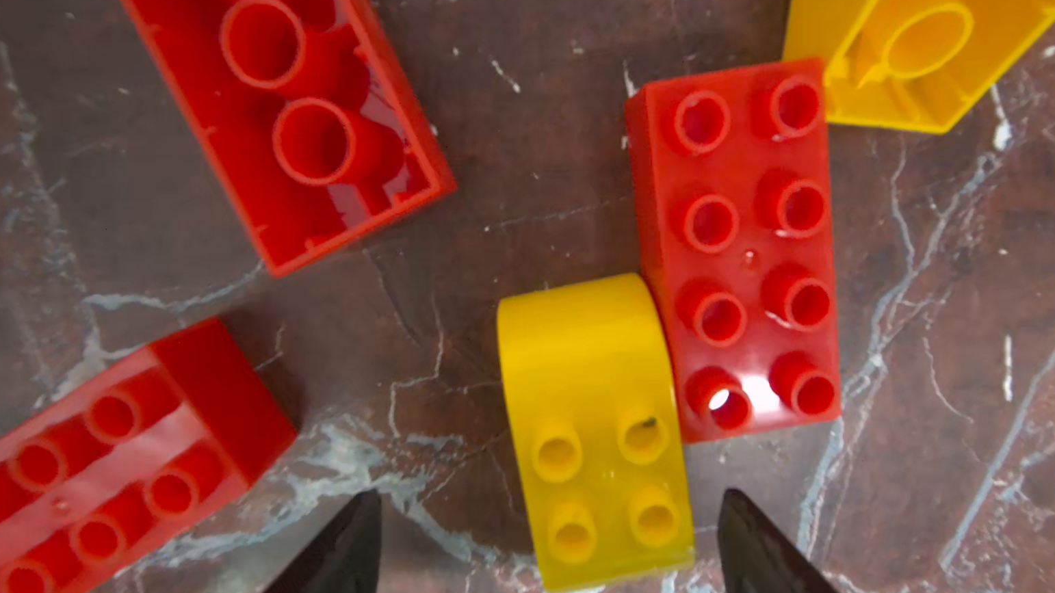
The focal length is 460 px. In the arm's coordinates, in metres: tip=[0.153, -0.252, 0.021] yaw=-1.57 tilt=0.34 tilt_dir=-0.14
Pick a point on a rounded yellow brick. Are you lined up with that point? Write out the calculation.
Rounded yellow brick: pixel (593, 423)
Going straight down, the gripper lands at: (543, 522)
Offset right in the image ~ 0.009 m
Offset up in the image ~ 0.022 m
Image right, in the arm's axes = (cos(yaw), sin(yaw)) = (cos(-1.57), sin(-1.57)) = (0.001, -1.000)
Image up, in the arm's axes = (-sin(yaw), cos(yaw)) = (1.000, 0.001)
Move = offset right * image right + offset up * image up = 0.009 * (0.001, -1.000) + 0.022 * (1.000, 0.001) = (0.022, -0.009) m
Target = tip + move = (0.153, -0.252) + (0.022, -0.009) = (0.175, -0.261) m
Distance to move = sqrt(0.022**2 + (-0.009)**2) = 0.024 m
Lined up (within 0.02 m)? 0.024 >= 0.02, so no
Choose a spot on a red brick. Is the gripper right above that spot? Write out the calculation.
Red brick: pixel (739, 245)
Going straight down, the gripper lands at: (543, 522)
Offset right in the image ~ 0.035 m
Offset up in the image ~ 0.054 m
Image right, in the arm's axes = (cos(yaw), sin(yaw)) = (cos(-1.57), sin(-1.57)) = (0.001, -1.000)
Image up, in the arm's axes = (-sin(yaw), cos(yaw)) = (1.000, 0.001)
Move = offset right * image right + offset up * image up = 0.035 * (0.001, -1.000) + 0.054 * (1.000, 0.001) = (0.054, -0.035) m
Target = tip + move = (0.153, -0.252) + (0.054, -0.035) = (0.207, -0.287) m
Distance to move = sqrt(0.054**2 + (-0.035)**2) = 0.064 m
Lined up (within 0.02 m)? 0.064 >= 0.02, so no
